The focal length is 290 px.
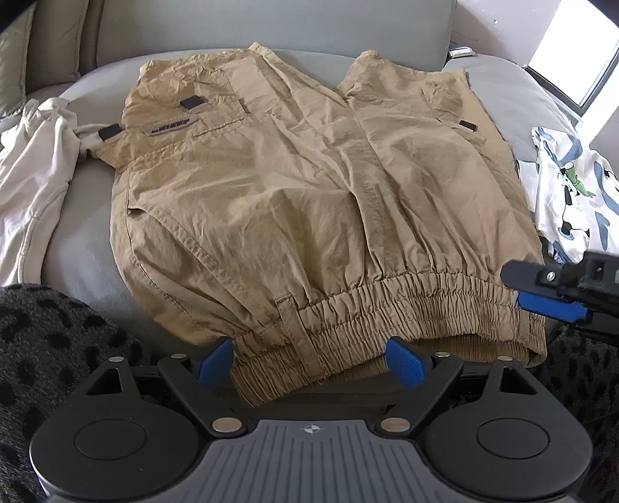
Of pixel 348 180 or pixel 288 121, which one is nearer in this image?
pixel 348 180

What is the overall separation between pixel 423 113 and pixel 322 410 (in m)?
0.414

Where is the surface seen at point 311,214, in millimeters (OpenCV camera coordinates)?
(0, -38, 188)

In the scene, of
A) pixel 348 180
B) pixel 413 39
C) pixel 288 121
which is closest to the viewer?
pixel 348 180

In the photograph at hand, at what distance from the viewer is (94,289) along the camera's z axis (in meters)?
0.164

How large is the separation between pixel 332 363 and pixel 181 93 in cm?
38.4

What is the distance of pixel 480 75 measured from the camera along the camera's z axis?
417mm

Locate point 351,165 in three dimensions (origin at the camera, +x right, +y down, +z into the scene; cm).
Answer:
(3.1, -8.7, 21.9)

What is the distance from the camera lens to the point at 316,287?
0.179 metres

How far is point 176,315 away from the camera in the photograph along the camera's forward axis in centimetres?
16.6

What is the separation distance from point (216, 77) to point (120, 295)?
14.55 inches

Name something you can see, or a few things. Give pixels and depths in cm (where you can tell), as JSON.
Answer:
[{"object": "white cartoon-print garment", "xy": [572, 193]}, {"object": "cream garment", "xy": [35, 174]}, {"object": "dark spotted blanket", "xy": [46, 341]}, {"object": "grey sofa seat", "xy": [81, 247], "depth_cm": 17.3}, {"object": "elastic waistband", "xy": [387, 305], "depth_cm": 17.4}]

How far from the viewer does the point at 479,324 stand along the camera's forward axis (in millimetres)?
175

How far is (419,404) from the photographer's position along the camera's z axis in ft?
0.219

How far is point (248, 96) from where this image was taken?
0.322m

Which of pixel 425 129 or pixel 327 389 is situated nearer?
pixel 327 389

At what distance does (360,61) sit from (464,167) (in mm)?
361

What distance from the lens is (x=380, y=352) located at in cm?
16.9
